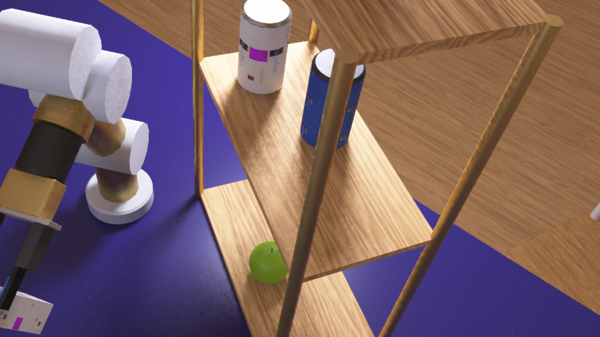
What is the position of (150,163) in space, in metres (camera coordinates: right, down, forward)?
(-0.289, -0.010, 1.151)

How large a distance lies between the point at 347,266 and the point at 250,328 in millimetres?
331

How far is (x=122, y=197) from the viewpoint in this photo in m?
1.034

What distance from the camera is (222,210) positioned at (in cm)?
108.7

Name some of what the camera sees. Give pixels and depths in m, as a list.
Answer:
- can (263, 45): 0.767 m

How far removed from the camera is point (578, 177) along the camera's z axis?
248.4cm

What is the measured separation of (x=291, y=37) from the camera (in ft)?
9.373

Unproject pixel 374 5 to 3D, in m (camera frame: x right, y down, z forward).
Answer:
(0.057, -0.125, 0.459)

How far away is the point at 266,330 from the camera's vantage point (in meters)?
0.947

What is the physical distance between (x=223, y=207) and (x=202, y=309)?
201mm

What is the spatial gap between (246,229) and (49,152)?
0.440 meters

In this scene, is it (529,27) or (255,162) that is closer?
(529,27)

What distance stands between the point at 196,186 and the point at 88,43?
44.4 centimetres

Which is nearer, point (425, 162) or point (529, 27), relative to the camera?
point (529, 27)

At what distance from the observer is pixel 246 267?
1.016 m

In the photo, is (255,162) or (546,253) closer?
(255,162)

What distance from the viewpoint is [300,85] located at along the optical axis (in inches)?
33.88

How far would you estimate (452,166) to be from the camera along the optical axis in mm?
2439
